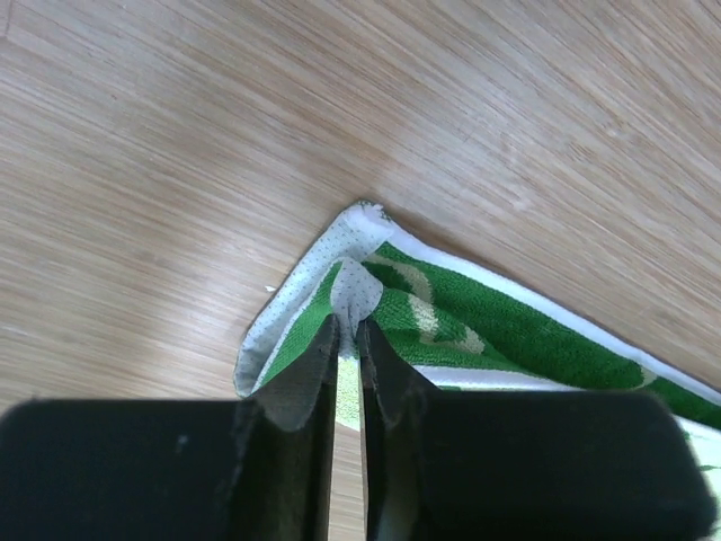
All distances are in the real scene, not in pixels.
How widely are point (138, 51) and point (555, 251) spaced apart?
145mm

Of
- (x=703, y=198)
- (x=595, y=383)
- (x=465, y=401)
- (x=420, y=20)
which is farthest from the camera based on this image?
(x=595, y=383)

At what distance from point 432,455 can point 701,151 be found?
0.147m

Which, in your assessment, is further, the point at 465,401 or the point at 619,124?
the point at 619,124

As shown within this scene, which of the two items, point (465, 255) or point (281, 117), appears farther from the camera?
point (465, 255)

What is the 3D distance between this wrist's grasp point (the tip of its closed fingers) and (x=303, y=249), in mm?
34

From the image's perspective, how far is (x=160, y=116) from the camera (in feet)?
0.412

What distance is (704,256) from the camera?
16.1 centimetres

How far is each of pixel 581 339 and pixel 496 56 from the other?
0.415ft

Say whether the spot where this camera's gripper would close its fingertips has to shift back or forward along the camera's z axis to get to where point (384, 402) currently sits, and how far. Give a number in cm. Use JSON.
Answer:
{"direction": "back", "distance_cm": 7.2}

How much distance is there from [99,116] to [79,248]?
0.056m

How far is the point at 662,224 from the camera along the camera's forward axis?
0.151 metres

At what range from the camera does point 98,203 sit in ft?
0.478

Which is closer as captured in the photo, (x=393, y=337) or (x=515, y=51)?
(x=515, y=51)

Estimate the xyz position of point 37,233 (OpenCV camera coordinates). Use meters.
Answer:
(-0.114, -0.014, 0.154)

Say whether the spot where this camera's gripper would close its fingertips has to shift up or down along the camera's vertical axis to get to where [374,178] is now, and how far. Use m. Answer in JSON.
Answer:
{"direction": "up", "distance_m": 0.048}

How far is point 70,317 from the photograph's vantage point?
185 millimetres

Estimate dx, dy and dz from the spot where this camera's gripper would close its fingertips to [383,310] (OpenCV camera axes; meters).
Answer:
(0.011, -0.005, 0.013)

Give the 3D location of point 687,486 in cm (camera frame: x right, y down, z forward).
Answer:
(2.3, 1.5, 3.0)

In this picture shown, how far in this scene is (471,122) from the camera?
4.99 inches

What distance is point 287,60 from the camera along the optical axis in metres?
0.115

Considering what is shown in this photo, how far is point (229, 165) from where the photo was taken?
13.6cm

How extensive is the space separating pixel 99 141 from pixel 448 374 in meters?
0.148

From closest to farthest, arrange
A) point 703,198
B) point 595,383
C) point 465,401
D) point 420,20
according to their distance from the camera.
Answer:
point 465,401 < point 420,20 < point 703,198 < point 595,383

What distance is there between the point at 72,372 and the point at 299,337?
12.5 centimetres

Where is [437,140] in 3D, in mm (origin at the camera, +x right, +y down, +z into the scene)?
(22, -39, 131)

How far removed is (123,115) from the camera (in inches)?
4.93
